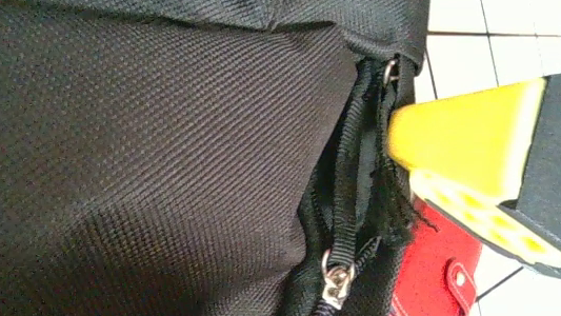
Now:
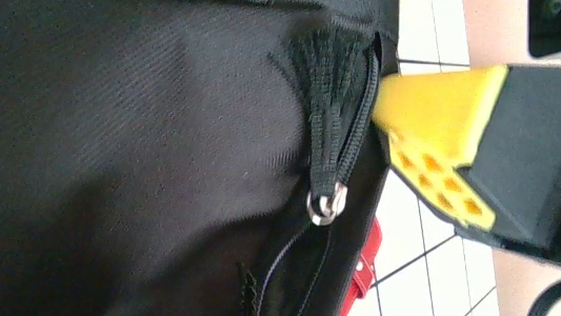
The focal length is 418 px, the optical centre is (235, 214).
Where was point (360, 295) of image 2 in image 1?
[462, 314]
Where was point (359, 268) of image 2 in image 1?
[460, 281]
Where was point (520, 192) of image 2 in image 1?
out of view
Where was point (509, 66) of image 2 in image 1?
moved
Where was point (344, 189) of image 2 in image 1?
moved
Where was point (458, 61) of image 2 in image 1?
[557, 34]
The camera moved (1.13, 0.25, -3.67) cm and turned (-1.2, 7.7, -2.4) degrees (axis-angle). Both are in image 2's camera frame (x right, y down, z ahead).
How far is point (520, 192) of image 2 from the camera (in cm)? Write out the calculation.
In image 1: out of view, so can't triangulate
Depth by eye ≈ 13.6 cm
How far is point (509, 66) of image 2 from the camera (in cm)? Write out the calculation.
In image 1: it moved, so can't triangulate
Depth by eye ≈ 13.0 cm
